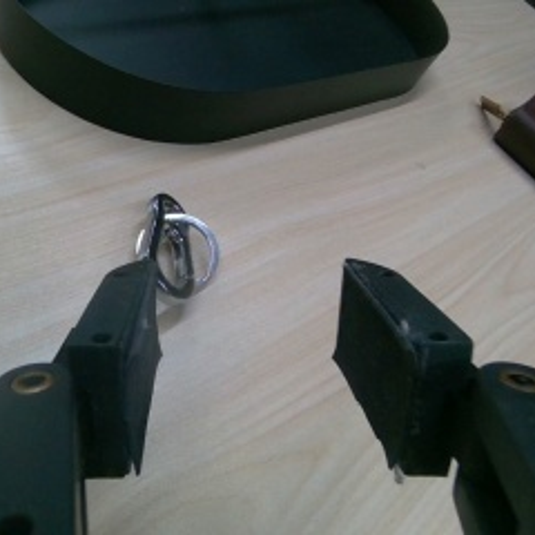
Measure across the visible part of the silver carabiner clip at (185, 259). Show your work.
Real size ~ 3.1 cm
Edge pixels: (144, 226), (210, 279)
Size in pixels = sqrt((210 - 144)**2 + (279 - 226)**2) = 85 px
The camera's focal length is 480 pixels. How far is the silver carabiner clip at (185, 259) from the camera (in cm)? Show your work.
Depth = focal length * real size / size in pixels = 480 * 3.1 / 85 = 17.5 cm
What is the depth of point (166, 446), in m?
0.139
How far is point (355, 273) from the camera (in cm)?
9.4
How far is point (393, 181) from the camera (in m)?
0.250
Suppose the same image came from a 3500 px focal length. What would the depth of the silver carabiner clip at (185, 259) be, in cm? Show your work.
Depth = focal length * real size / size in pixels = 3500 * 3.1 / 85 = 127.6 cm
